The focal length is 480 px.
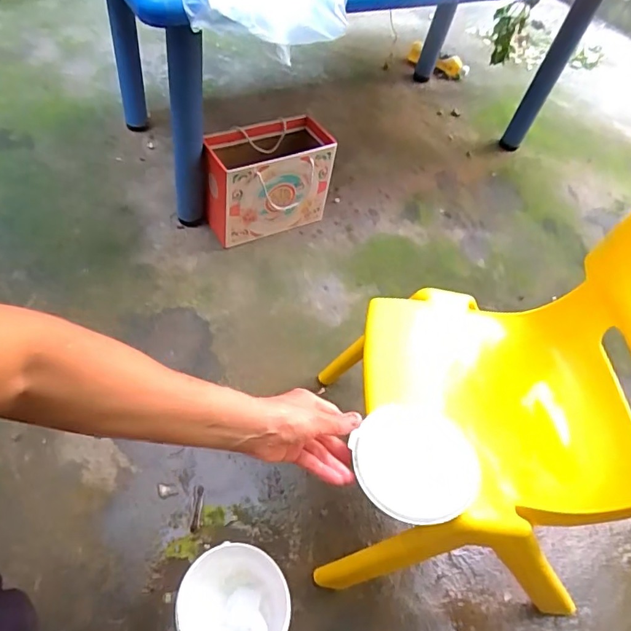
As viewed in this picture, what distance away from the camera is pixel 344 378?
0.87 meters

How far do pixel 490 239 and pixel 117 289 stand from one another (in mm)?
862

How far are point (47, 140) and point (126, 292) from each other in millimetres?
572

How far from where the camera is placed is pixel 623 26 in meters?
1.89

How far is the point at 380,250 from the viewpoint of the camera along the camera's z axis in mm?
1108

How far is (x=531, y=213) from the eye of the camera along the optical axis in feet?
4.18

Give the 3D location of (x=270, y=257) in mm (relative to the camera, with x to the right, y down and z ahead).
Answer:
(-102, -128, 1038)

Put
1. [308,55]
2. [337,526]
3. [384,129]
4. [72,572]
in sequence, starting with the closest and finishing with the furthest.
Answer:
[72,572] → [337,526] → [384,129] → [308,55]

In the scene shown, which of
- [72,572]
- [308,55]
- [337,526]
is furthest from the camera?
[308,55]

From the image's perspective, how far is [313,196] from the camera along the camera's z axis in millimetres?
1045

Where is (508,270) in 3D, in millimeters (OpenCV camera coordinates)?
(421, -103, 1122)

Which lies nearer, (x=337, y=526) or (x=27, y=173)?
(x=337, y=526)

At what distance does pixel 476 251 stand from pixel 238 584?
2.832 feet

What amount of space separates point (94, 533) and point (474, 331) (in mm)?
591

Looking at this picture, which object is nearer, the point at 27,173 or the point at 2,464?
the point at 2,464

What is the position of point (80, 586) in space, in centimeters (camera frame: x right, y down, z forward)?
(-31.0, 35.4, 61.6)

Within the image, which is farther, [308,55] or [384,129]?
[308,55]

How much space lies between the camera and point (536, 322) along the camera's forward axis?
0.65m

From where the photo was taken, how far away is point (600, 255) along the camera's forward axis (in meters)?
0.60

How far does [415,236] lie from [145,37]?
110.0 cm

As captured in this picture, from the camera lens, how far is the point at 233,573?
2.065ft

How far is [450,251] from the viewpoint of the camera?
3.613ft

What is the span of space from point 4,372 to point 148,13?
0.55 m
